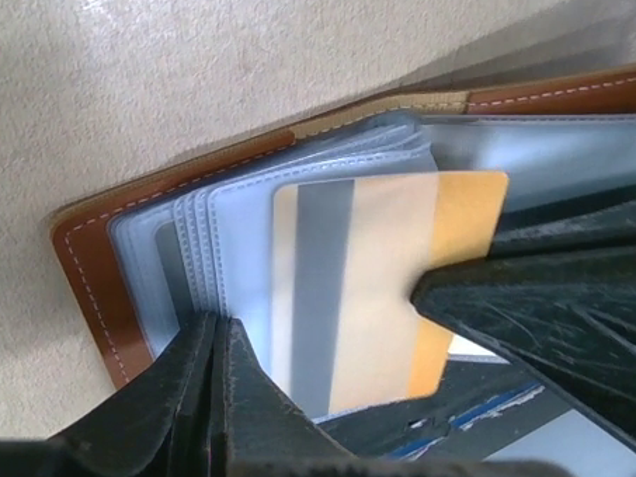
1. Give the depth of pixel [471, 188] relative to the camera.
~14.3 centimeters.
2. How much is the distance from pixel [433, 97] to pixel [343, 352]?
~7.2 centimeters.
3. Give the depth of pixel [318, 83] relative to the camera.
~13.4 centimeters.
4. Report the depth value at pixel [507, 195].
~15.0 centimeters.
5. quick q: pixel [343, 352] under 13 centimeters from the cam? (yes/no)
No.
6. What depth does the camera see pixel [10, 65] at?
~9.7 centimeters.
7. Depth estimate for pixel [433, 97], please.
~14.5 centimeters.
